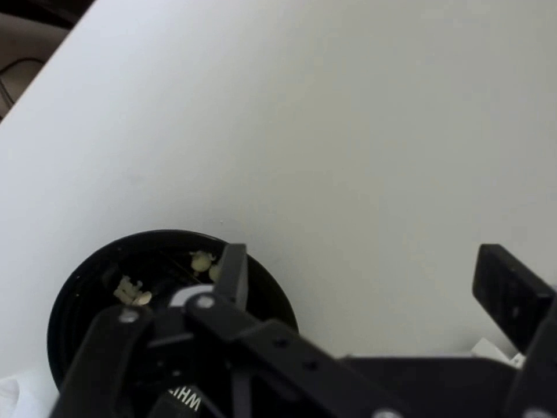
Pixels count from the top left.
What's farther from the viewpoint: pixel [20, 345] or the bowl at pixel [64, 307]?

pixel [20, 345]

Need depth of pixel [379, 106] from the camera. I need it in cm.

33.0 cm

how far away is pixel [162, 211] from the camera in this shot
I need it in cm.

34.4 cm

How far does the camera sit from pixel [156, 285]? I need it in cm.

32.7 cm

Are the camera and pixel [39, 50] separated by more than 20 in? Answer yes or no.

yes

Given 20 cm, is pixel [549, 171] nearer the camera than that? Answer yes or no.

no

